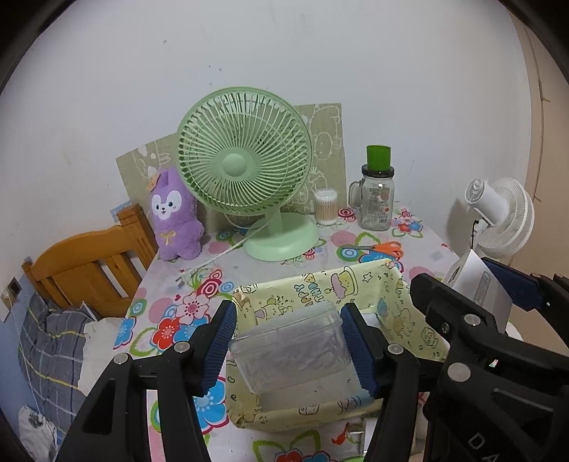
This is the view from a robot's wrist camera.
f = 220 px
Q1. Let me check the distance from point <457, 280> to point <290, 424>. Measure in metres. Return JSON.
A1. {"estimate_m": 0.149}

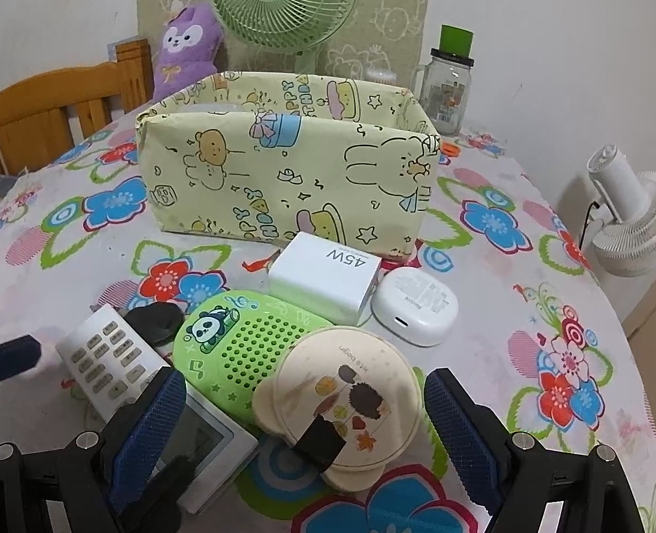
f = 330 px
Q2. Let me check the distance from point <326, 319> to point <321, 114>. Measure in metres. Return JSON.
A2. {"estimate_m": 0.216}

